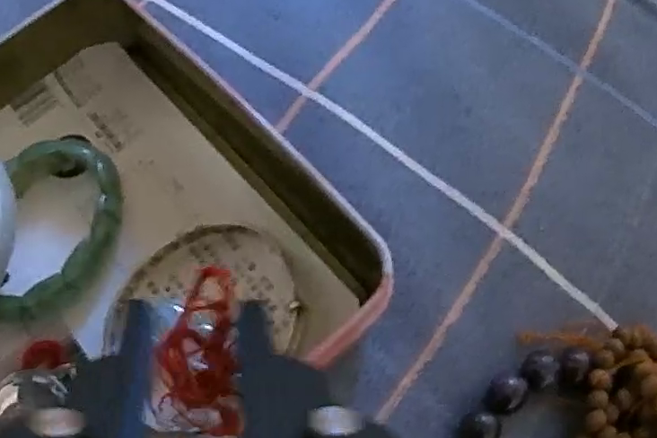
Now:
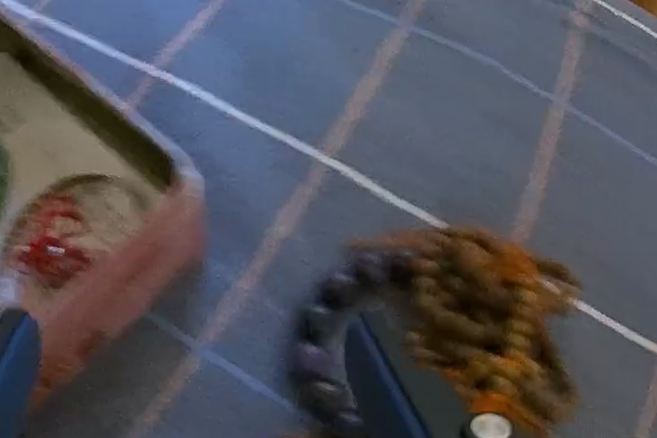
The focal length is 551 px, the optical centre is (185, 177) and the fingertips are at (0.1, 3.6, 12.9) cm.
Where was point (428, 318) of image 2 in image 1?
[593, 435]
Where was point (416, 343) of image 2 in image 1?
out of view
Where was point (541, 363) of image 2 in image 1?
out of view
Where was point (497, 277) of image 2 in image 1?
out of view
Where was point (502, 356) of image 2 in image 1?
out of view
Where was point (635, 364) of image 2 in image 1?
out of view
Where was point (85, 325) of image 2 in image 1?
[228, 433]
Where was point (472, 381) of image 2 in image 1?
out of view
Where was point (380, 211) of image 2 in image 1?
[550, 298]
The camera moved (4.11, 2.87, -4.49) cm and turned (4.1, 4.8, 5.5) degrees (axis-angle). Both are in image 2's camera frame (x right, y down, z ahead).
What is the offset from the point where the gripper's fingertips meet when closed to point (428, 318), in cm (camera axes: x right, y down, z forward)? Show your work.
In image 1: (593, 435)
Lens distortion: too large to triangulate
Depth ≈ 17.3 cm
Right of the camera ≈ 8.4 cm
Down from the camera ≈ 4.9 cm
Offset = (right, down, depth) - fingertips = (8.4, 4.9, 17.3) - (0.1, 3.6, 12.9) = (8.3, 1.3, 4.4) cm
Between the fingers? no
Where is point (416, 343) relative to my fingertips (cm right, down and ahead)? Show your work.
In image 1: out of view, so can't triangulate
Depth ≈ 17.2 cm
Right of the camera ≈ 8.0 cm
Down from the camera ≈ 5.7 cm
Offset = (right, down, depth) - fingertips = (8.0, 5.7, 17.2) - (0.1, 3.6, 12.9) = (7.9, 2.1, 4.3) cm
Between the fingers? no
